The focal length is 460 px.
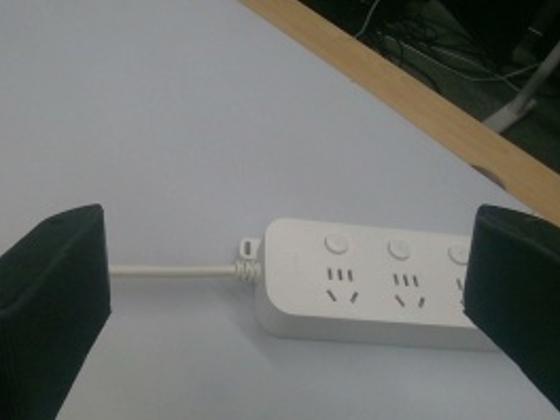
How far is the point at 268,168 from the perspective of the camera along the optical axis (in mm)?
362

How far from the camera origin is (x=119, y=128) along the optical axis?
35.1 centimetres

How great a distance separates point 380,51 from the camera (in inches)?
66.23

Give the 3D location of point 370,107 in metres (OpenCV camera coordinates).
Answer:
(0.082, -0.096, 0.436)

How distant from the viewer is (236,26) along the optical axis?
474 mm

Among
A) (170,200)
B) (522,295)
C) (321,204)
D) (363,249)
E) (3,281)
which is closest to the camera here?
(3,281)

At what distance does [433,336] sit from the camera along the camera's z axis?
0.285 m

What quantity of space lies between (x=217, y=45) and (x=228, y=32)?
2.7cm

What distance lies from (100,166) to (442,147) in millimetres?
293

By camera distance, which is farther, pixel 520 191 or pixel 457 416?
pixel 520 191

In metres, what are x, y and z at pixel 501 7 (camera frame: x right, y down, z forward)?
(0.659, -0.608, 1.428)

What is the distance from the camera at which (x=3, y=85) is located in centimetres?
34.9

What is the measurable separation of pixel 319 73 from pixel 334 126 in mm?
73

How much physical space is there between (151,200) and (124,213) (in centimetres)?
2.2

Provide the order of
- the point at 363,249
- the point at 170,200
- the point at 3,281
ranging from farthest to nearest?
the point at 170,200 > the point at 363,249 > the point at 3,281

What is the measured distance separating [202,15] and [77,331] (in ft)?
1.496

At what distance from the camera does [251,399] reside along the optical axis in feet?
0.831

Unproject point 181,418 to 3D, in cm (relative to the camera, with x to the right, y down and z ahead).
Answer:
(-5.2, 10.9, 23.8)

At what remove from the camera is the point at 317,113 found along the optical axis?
16.32 inches

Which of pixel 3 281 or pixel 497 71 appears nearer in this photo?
pixel 3 281

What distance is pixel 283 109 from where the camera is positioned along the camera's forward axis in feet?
1.341

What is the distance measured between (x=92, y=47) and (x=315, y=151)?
0.224 metres

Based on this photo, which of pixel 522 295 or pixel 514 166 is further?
pixel 514 166
